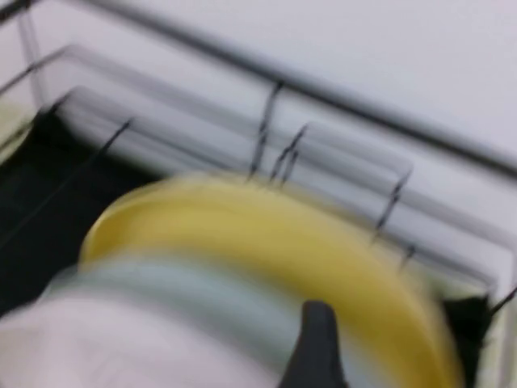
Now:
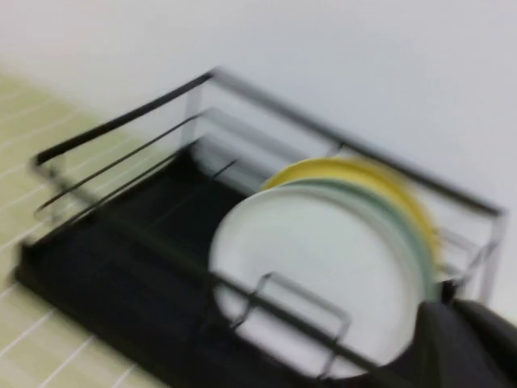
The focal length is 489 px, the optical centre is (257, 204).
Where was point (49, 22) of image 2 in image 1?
out of view
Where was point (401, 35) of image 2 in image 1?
out of view
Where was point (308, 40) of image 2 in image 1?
out of view
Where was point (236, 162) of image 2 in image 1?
[130, 125]
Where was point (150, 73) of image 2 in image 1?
out of view
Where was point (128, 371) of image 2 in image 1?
out of view
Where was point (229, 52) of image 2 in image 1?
out of view
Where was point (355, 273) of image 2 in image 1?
out of view
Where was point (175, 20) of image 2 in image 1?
out of view
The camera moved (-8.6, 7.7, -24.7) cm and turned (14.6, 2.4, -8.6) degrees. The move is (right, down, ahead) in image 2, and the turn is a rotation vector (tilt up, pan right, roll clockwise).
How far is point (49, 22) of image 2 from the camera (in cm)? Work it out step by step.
In image 1: out of view, so can't triangulate
Depth ≈ 63.8 cm
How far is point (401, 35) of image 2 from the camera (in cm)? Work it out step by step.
In image 1: out of view, so can't triangulate
Depth ≈ 47.8 cm
